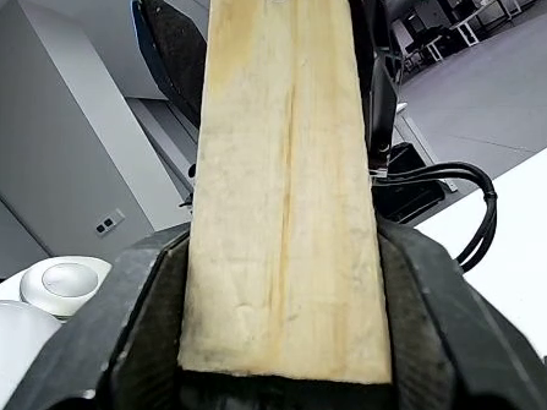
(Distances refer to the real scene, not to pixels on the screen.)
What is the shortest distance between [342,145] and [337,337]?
0.137 ft

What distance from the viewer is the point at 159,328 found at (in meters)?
0.07

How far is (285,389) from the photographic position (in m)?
0.07

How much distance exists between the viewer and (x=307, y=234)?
78 millimetres

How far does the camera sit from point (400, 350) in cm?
6.5

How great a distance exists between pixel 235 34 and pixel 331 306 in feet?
0.25

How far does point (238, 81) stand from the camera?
0.10m

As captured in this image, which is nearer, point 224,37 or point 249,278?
point 249,278

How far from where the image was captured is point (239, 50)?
100 mm

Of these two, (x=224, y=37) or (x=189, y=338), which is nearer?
(x=189, y=338)

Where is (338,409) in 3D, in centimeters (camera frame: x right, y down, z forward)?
(1.2, 3.7, 6.6)

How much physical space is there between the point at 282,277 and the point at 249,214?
0.02 meters

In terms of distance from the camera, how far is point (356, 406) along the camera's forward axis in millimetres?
66

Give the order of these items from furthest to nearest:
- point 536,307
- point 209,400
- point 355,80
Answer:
point 536,307
point 355,80
point 209,400

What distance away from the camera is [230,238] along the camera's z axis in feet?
0.26

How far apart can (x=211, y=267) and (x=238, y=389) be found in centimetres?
2.4

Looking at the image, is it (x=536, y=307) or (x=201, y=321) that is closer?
(x=201, y=321)

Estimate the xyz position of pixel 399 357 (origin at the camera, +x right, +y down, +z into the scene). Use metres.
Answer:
(0.022, 0.027, 0.065)

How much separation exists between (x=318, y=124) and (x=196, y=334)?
5.3 centimetres

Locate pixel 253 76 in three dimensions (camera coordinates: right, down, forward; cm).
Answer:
(-0.5, -3.3, 9.6)

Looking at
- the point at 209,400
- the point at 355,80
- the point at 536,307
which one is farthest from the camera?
the point at 536,307

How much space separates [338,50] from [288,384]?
0.08 m

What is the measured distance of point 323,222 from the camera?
0.257ft
